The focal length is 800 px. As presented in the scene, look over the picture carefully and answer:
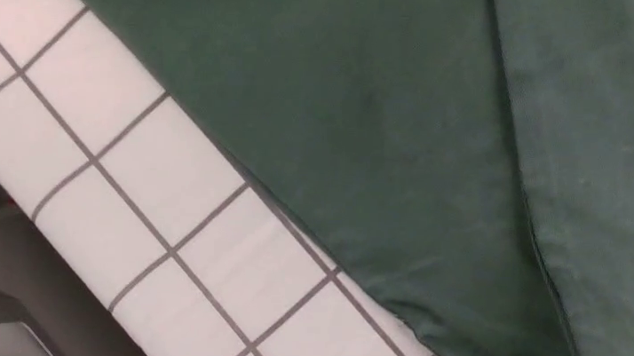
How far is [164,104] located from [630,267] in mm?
189

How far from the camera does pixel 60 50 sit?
344 millimetres

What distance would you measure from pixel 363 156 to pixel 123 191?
98mm

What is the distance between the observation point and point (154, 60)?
330 mm

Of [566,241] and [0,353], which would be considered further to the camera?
[0,353]

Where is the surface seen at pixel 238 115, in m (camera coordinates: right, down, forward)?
(-0.030, -0.024, 0.318)

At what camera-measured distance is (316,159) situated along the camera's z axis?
30.8 centimetres

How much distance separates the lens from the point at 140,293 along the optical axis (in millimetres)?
322

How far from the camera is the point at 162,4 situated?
332 mm

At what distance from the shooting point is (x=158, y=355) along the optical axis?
1.041 ft

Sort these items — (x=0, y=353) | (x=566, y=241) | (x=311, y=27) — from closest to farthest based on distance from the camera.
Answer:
(x=566, y=241), (x=311, y=27), (x=0, y=353)

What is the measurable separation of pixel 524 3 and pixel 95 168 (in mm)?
179

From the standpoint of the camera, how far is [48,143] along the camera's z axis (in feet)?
1.118

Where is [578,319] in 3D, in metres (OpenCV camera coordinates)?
(0.091, 0.049, 0.271)

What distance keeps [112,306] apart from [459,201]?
144 millimetres

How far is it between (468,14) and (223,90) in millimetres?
98

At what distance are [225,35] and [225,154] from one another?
0.153 feet

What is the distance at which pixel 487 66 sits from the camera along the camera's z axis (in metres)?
0.297

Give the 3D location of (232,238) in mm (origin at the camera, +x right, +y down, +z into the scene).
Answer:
(-33, 23, 316)

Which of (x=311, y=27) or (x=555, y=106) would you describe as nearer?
(x=555, y=106)

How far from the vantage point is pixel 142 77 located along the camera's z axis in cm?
33.4

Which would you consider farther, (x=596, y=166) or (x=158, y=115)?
(x=158, y=115)

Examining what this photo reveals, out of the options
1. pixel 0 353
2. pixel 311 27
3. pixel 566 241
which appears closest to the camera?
pixel 566 241
